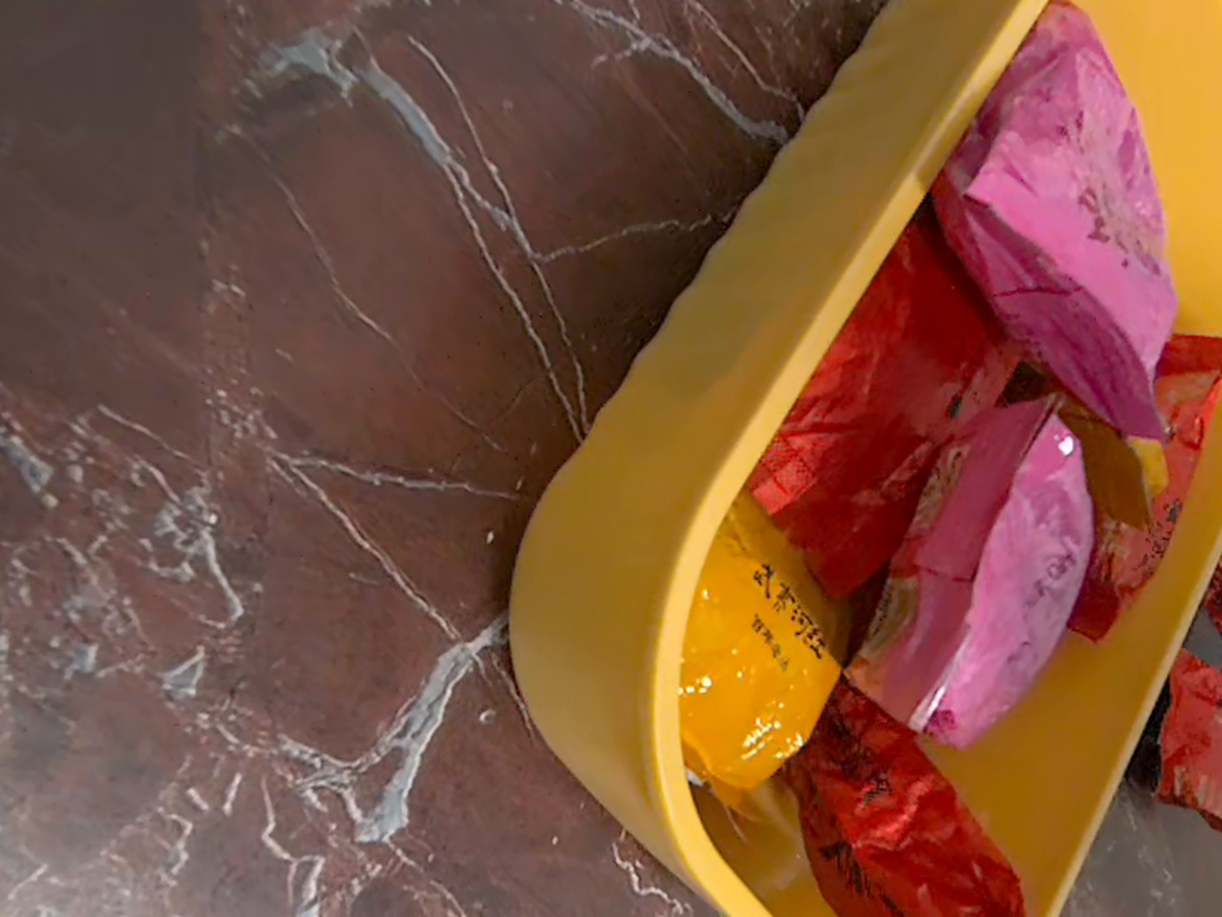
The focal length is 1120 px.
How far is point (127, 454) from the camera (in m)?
0.186
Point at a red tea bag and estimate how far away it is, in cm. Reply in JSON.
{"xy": [914, 872], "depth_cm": 22.4}
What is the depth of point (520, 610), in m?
0.227
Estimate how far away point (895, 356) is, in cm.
22.2
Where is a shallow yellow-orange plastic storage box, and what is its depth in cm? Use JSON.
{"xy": [615, 540], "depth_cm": 20.0}
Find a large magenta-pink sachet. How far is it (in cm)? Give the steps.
Location: (1046, 201)
Edges: (1010, 62), (1105, 418)
Apparent size = √((1105 - 1010)² + (418 - 62)²) = 368 px
Real size ≈ 6.7 cm
Distance = focal length × real size / apparent size = 1120 × 6.7 / 368 = 20.4 cm
